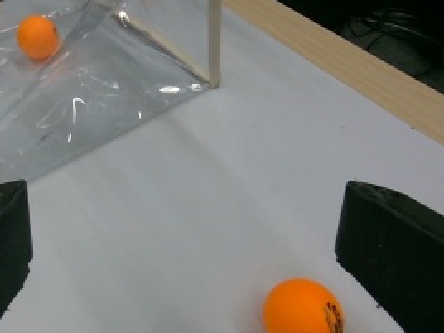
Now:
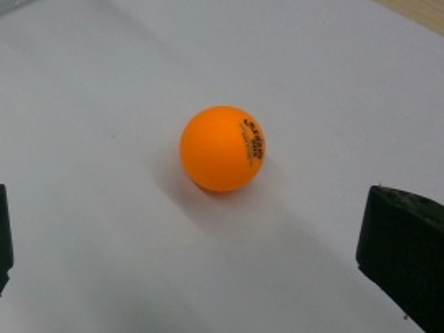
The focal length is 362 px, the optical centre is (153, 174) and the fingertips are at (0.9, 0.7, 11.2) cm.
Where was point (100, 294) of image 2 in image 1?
out of view
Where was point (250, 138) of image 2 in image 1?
[333, 322]
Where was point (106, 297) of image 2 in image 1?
out of view
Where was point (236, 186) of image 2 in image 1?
out of view
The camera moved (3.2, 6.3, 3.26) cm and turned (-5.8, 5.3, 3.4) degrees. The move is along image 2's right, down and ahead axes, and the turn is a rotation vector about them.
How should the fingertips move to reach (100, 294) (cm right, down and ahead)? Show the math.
Same point in image 1: out of view, so can't triangulate
Depth ≈ 15.1 cm
Right of the camera = (x − centre x) × depth ÷ focal length = (100 − 153) × 15.1 ÷ 362 = -2.2 cm
Down from the camera = (y − centre y) × depth ÷ focal length = (294 − 174) × 15.1 ÷ 362 = 5.0 cm
Offset = (right, down, depth) − fingertips = (-2.2, 5.0, 15.1) − (0.9, 0.7, 11.2) = (-3.1, 4.3, 3.9) cm
Between the fingers? no
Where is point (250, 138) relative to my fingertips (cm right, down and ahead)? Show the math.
Same point in image 1: (333, 322)
Lens distortion: small
With the camera's turn undone = (333, 322) rotated by (5.8, -5.3, -3.4) degrees = (295, 267)
Parallax in y = 267 − 138 = 129 px
Pixels from centre = 267 − 174 = 93 px
Depth = (focal length × move down − pixels from centre × move ahead) ÷ parallax = (362 × 6.3 − 93 × 3.26) ÷ 129 = (2280.6 − 303.18) ÷ 129 = 1977.42 ÷ 129 = 15.3 cm
Right of the camera = (x − centre x) × depth ÷ focal length = (250 − 153) × 15.3 ÷ 362 = 4.1 cm
Down from the camera = (y − centre y) × depth ÷ focal length = (138 − 174) × 15.3 ÷ 362 = -1.5 cm
Offset = (right, down, depth) − fingertips = (4.1, -1.5, 15.3) − (0.9, 0.7, 11.2) = (3.2, -2.2, 4.1) cm
Between the fingers? no
